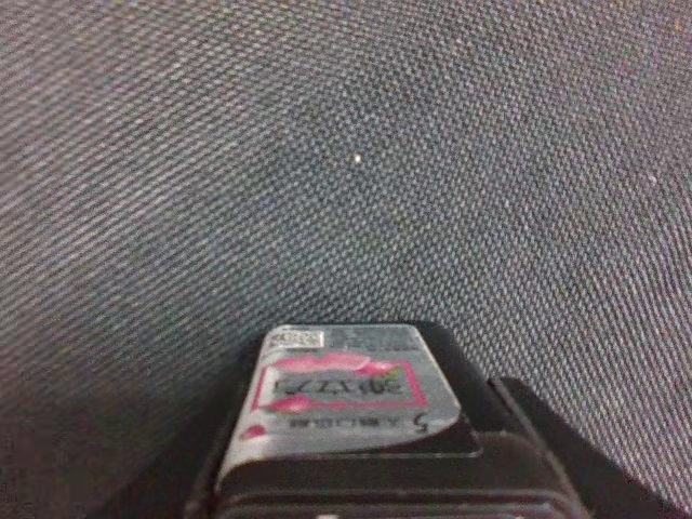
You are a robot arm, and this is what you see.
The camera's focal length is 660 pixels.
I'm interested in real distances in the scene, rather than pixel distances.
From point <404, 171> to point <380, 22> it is 0.033 metres.
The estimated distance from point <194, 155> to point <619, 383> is 0.118 metres.
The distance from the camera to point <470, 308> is 0.160 metres.
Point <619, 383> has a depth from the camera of 0.168 metres.
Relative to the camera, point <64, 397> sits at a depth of 0.153 metres.
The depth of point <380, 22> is 0.146 metres.
